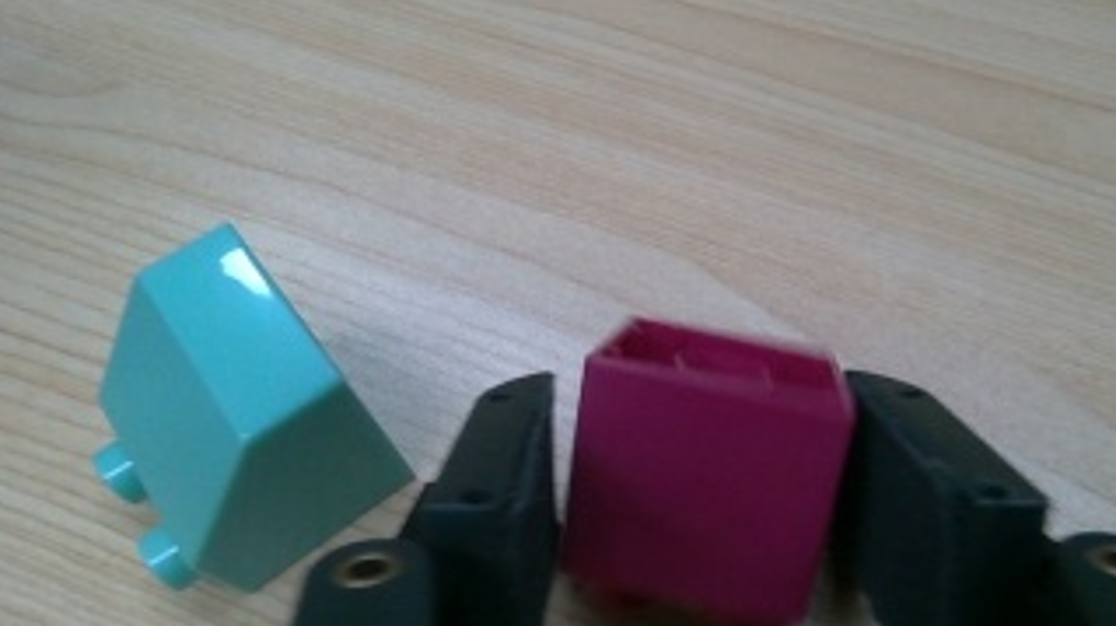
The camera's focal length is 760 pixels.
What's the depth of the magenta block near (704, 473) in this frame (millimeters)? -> around 82 millimeters
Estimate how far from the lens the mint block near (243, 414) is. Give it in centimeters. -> around 8.8 centimeters
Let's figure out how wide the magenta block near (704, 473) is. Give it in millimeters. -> around 29 millimeters
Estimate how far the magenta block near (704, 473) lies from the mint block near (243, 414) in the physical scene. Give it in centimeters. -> around 5.3 centimeters
